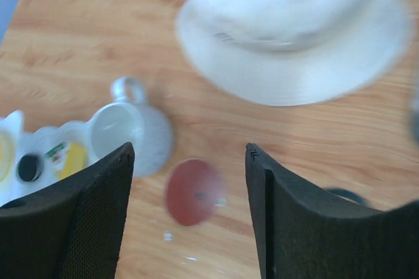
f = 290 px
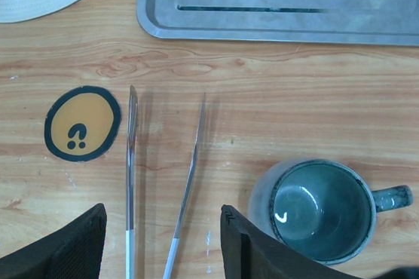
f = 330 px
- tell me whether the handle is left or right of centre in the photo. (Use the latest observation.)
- Right
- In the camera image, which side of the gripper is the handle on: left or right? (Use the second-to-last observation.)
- Left
